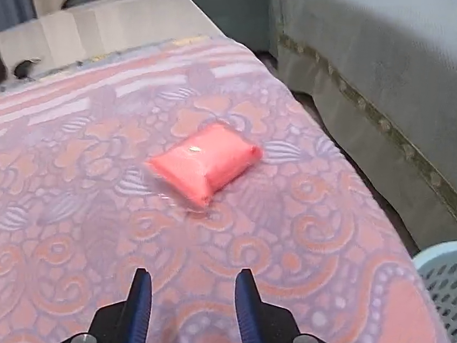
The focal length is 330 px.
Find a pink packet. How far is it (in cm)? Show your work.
Pixel: (205, 166)
Opposite edges: (186, 139), (226, 185)
Size in pixels = √((226 - 186)² + (185 - 139)²) = 61 px
True size ≈ 3.9 cm
Distance = focal length × true size / size in pixels = 330 × 3.9 / 61 = 21.1 cm
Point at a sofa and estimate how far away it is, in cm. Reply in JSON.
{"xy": [440, 66], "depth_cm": 36.9}
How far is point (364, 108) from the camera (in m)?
0.621
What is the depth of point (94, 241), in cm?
18.9
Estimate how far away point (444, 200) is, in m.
0.434
